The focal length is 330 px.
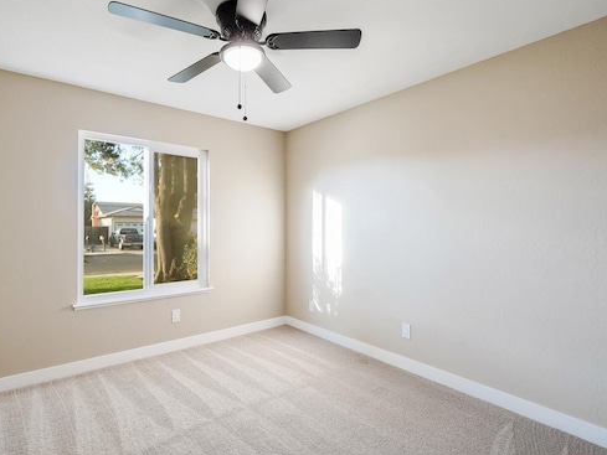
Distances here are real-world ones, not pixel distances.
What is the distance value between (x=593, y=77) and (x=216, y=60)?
7.53ft

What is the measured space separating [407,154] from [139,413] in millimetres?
2955

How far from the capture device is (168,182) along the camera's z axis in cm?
354

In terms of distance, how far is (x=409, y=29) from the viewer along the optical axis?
2139 mm

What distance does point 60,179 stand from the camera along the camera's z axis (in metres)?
2.81

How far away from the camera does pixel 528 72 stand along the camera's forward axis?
236cm

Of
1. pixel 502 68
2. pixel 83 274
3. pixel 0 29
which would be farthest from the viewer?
pixel 83 274

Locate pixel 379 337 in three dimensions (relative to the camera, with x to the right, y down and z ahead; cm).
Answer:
(72, 107, 328)

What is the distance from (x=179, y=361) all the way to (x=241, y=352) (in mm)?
598

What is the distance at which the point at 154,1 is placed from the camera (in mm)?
1836

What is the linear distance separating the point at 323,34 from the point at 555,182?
178cm

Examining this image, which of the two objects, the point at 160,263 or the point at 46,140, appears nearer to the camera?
the point at 46,140

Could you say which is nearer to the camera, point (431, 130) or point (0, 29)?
point (0, 29)

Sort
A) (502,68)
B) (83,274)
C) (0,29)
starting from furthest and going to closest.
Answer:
(83,274) > (502,68) > (0,29)

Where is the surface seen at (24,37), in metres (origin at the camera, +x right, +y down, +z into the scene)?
(-1.84, -1.25, 2.12)

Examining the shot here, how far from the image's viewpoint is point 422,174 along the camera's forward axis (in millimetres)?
2958

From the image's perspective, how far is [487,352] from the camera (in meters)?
2.56

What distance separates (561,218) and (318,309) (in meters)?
2.49

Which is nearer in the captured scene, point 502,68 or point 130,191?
point 502,68

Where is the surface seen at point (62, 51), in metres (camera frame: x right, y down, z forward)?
(-1.71, -1.25, 2.29)

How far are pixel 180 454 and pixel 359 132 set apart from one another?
10.1ft

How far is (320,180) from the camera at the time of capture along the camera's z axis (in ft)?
12.9

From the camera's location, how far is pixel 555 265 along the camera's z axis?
2.25 metres
